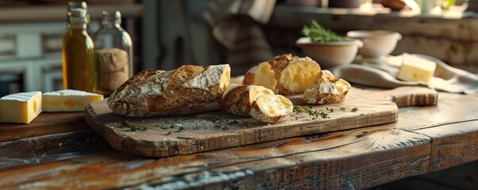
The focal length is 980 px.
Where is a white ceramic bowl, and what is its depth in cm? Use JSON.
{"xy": [330, 51], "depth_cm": 233.8}
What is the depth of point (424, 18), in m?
2.694
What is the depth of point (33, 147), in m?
1.724
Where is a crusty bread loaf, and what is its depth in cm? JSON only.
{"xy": [171, 92], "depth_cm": 183.0}
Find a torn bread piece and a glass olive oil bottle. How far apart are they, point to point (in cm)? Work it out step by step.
Torn bread piece: at (284, 74), depth ~ 202.9 cm
Glass olive oil bottle: at (78, 54), depth ~ 208.4 cm
Offset across the image ~ 43.8 cm
Depth offset = 208.4 - 202.9 = 5.5 cm
Straight-line distance = sqrt(offset across the image**2 + depth offset**2) = sqrt(43.8**2 + 5.5**2) = 44.1 cm
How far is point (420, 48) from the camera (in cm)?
274.5
